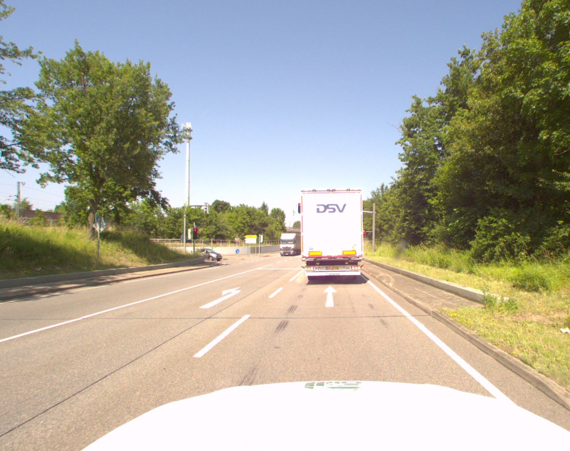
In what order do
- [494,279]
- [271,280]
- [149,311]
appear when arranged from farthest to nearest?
[271,280]
[494,279]
[149,311]

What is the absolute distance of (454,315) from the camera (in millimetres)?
6650

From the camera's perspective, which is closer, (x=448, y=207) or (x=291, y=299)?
(x=291, y=299)

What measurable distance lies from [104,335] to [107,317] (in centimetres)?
209

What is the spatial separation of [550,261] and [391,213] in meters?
29.4

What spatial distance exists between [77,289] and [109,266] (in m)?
7.45

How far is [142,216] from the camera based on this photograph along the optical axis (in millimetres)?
65649

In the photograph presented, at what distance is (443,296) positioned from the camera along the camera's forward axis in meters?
9.64

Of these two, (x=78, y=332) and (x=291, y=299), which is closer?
(x=78, y=332)

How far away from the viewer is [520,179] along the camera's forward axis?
11313mm

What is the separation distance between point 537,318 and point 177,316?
798cm

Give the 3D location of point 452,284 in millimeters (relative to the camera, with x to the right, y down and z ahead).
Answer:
(5133, 1790, 10115)

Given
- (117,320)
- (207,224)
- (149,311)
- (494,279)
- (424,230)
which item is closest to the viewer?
(117,320)

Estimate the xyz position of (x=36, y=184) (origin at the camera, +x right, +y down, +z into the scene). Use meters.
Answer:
(-16.36, -2.58, 26.17)

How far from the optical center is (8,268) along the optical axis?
16.0 m

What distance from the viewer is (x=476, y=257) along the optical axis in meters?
13.6

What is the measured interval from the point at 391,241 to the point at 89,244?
26755 mm

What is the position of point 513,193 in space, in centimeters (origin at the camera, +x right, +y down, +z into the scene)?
(838, -115, 1205)

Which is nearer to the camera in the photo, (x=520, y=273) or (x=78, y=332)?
(x=78, y=332)

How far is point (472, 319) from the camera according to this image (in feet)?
20.4

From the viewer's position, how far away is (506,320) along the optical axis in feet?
20.3

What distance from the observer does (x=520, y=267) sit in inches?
427

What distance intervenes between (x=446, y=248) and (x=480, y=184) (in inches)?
139
